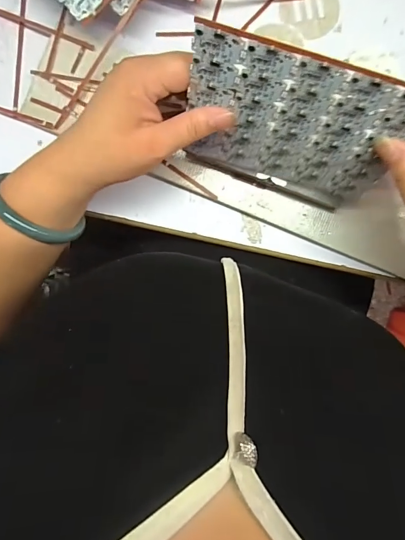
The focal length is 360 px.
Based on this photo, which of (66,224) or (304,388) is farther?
(66,224)

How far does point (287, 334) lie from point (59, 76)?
0.927 feet

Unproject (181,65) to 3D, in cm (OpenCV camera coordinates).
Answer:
(-1.3, -12.9, 22.0)

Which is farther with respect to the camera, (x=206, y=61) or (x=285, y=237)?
(x=285, y=237)

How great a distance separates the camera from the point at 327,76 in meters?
0.192

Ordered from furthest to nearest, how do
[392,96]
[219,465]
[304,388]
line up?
[304,388] → [392,96] → [219,465]

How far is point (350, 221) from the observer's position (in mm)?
312

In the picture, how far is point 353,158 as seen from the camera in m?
0.244

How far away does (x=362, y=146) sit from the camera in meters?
0.232

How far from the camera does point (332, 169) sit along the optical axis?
0.860ft

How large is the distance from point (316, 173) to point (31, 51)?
267mm

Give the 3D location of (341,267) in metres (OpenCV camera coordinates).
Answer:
(0.131, -0.003, 0.333)

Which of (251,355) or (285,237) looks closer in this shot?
(251,355)

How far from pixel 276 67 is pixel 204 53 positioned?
0.042 m

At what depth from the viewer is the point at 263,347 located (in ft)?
0.827

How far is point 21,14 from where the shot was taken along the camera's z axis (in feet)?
1.013

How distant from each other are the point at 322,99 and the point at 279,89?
0.087 feet

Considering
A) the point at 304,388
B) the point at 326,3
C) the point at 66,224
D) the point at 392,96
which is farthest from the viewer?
the point at 326,3

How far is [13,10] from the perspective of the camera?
1.010ft

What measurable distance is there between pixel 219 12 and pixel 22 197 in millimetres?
235

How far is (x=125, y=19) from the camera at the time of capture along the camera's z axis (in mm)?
284

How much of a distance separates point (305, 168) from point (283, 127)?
0.146 ft

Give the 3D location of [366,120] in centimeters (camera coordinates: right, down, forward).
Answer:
(10.2, -9.3, 21.2)
